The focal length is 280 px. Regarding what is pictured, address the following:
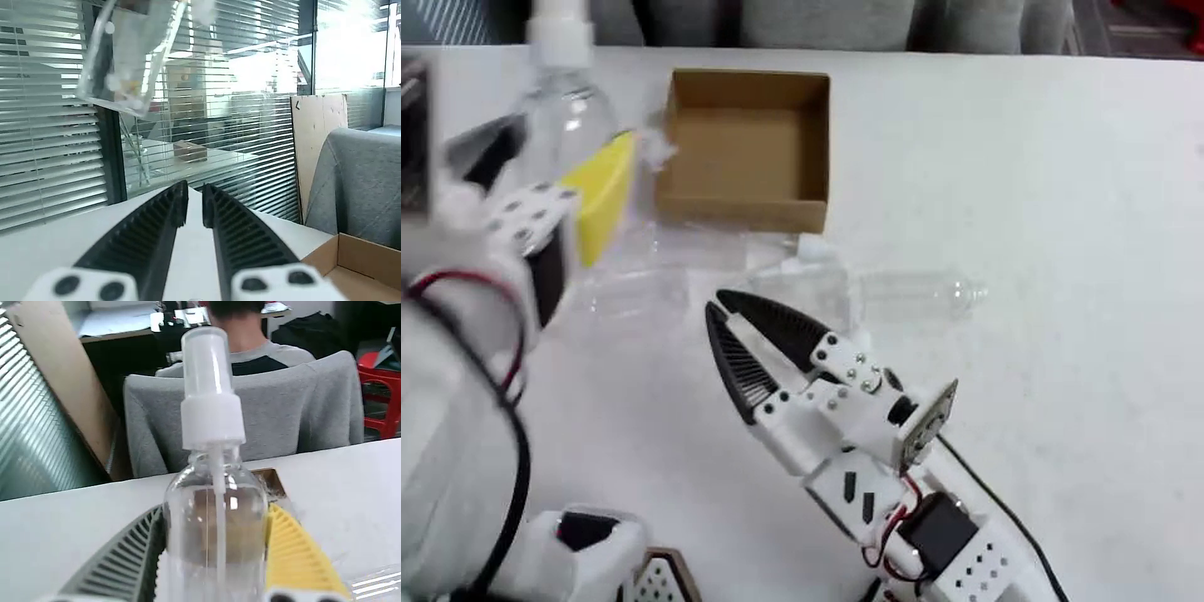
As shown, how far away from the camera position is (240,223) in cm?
10.4

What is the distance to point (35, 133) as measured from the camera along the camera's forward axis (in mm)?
697

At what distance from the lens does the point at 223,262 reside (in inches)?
3.44

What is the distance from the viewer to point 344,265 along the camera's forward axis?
18.12 inches

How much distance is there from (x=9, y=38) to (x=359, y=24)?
6.158 feet

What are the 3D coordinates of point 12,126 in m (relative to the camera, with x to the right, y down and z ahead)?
(-0.457, -0.056, 0.666)

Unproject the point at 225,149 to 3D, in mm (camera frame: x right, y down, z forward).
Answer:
(76, -5, 1145)

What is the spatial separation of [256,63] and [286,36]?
24.5 cm

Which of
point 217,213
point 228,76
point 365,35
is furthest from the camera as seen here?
point 365,35

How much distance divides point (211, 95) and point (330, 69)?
88.8 centimetres

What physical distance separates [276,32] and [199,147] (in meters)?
0.649

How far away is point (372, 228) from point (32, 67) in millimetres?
827

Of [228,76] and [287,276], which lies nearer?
[287,276]

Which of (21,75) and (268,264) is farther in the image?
(21,75)

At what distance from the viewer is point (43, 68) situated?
0.699 metres

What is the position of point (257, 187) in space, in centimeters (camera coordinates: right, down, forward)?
(23.2, 16.7, 129.3)

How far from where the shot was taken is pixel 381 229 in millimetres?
527

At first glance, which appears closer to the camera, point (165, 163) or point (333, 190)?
point (333, 190)

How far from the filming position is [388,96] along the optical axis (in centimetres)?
228.4

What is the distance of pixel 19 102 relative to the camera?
0.673m

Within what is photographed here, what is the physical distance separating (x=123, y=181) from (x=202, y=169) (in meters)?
0.335

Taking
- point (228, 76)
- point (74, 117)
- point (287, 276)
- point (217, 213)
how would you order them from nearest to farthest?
point (287, 276), point (217, 213), point (74, 117), point (228, 76)

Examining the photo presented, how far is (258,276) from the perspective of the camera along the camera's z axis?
0.250 ft
